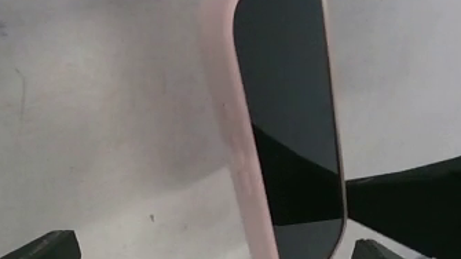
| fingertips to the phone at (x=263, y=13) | 7 cm |
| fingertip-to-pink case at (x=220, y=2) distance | 7 cm |
